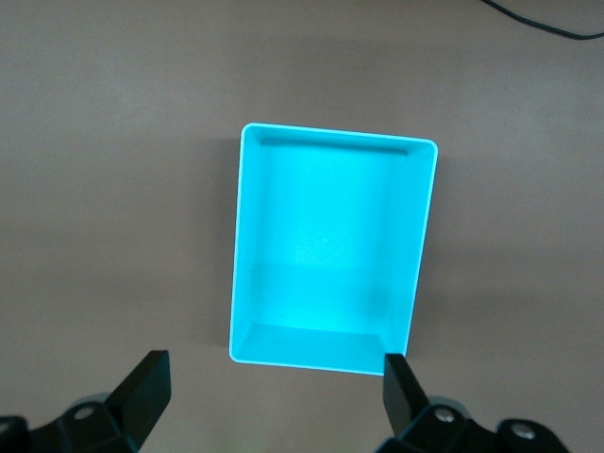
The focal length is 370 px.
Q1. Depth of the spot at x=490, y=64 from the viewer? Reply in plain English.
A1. Somewhere near 51.4 cm.

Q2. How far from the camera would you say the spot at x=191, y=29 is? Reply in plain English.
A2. Roughly 51.5 cm.

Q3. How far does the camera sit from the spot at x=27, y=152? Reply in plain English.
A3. The camera is 55.1 cm from the spot at x=27, y=152.

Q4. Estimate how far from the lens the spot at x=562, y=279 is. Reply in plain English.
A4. It's 56.8 cm away.

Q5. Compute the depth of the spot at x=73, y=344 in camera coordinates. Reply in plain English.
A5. Somewhere near 60.8 cm.

